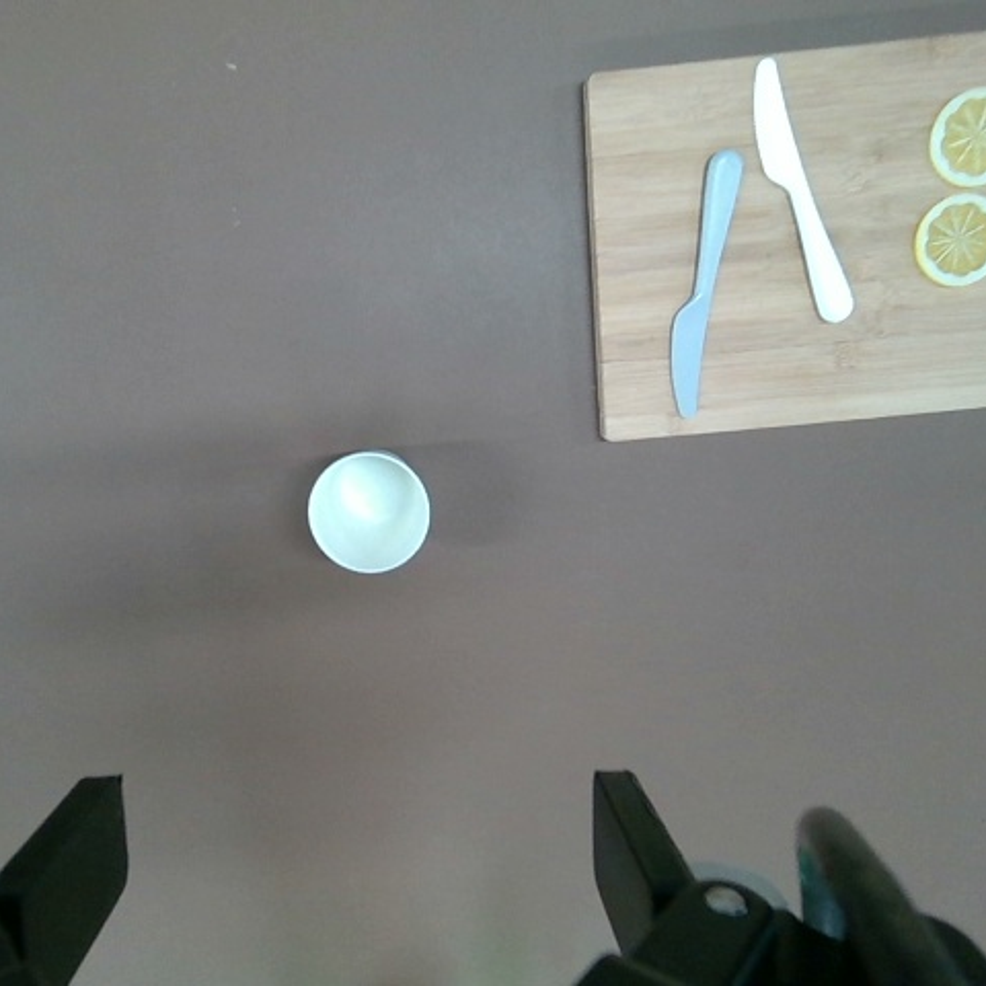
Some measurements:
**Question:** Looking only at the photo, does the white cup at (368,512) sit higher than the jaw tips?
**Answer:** Yes.

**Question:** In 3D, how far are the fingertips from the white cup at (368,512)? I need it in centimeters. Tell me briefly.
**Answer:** From the fingertips, the distance to the white cup at (368,512) comes to 40.5 centimeters.

